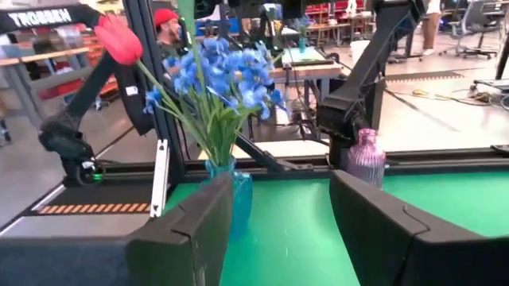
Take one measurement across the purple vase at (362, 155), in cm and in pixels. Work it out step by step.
Physical span ≈ 5.9 cm
Endpoints: (348, 153), (385, 159)
Span in the image = √((385 − 348)² + (159 − 153)²) = 37 px
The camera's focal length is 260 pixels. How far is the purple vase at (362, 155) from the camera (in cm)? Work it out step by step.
Distance from the camera = focal length × physical span / span in the image = 260 × 5.9 / 37 = 41.5 cm
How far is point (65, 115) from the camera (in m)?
0.539
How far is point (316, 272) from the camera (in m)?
0.338
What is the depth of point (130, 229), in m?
0.450
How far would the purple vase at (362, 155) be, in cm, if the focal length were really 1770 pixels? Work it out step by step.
Distance from the camera = focal length × physical span / span in the image = 1770 × 5.9 / 37 = 282.2 cm
